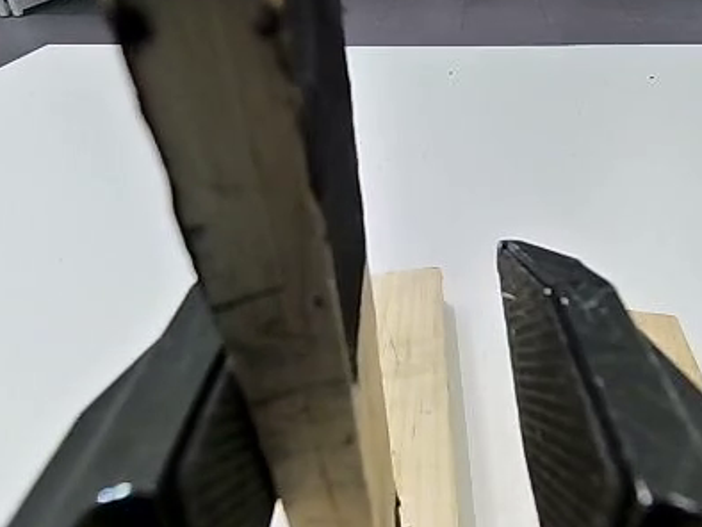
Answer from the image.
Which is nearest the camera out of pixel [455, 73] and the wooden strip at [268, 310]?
the wooden strip at [268, 310]
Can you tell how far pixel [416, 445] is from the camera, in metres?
0.151 metres
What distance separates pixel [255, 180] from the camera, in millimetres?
56 millimetres
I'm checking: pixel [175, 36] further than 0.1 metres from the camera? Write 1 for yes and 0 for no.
0
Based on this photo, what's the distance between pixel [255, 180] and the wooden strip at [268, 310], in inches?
0.6 inches
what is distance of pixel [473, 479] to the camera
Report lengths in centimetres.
15.8 centimetres
